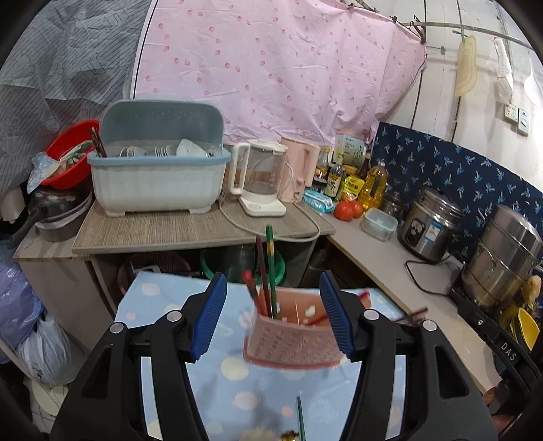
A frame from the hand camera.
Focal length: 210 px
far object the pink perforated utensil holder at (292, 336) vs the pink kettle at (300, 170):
pink kettle
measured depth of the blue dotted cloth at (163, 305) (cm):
35.5
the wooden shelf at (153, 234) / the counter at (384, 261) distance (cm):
69.9
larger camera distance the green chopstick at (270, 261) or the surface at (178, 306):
surface at (178, 306)
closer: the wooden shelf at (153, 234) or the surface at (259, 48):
wooden shelf at (153, 234)
